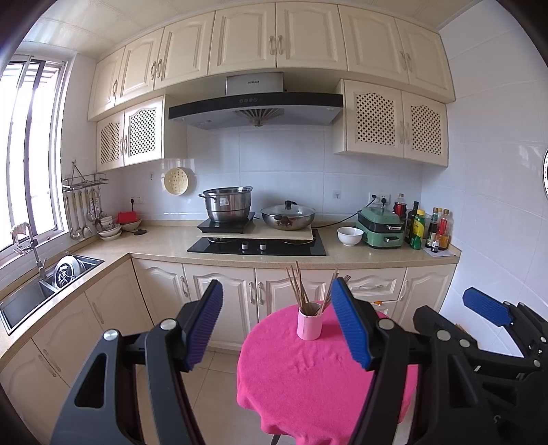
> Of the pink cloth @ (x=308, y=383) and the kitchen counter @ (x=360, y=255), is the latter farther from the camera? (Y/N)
Y
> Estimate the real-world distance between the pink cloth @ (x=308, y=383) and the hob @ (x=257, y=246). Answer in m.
The distance is about 0.813 metres.
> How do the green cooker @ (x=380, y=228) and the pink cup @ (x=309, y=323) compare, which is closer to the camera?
The pink cup is nearer the lens.
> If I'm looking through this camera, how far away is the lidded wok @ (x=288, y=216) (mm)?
Approximately 1126 millimetres.
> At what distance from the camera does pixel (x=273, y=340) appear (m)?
I'd say 0.629 metres.
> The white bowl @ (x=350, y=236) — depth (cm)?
111.5 centimetres, roughly.
